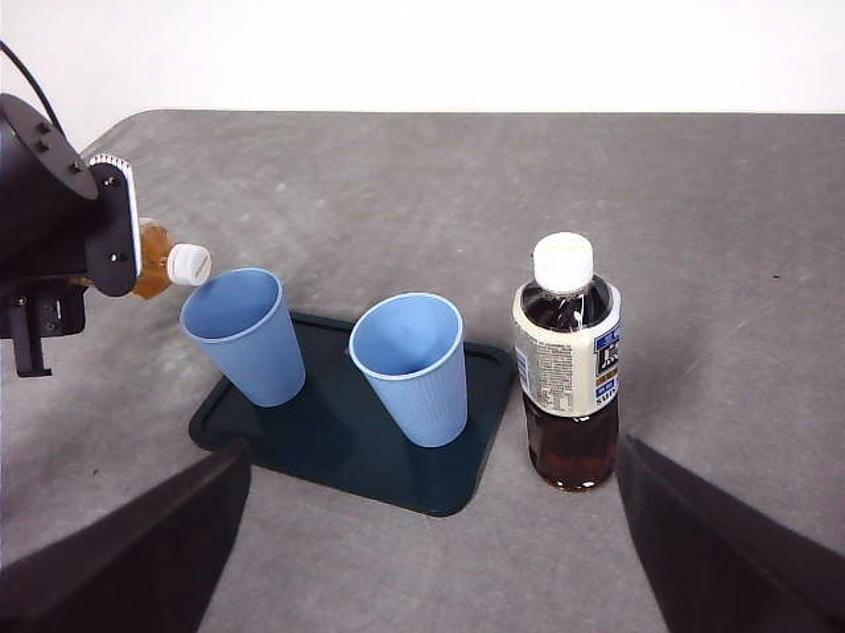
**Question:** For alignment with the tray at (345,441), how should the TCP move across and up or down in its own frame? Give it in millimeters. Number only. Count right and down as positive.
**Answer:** (-73, 202)

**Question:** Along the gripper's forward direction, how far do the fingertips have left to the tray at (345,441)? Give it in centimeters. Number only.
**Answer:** 31.5

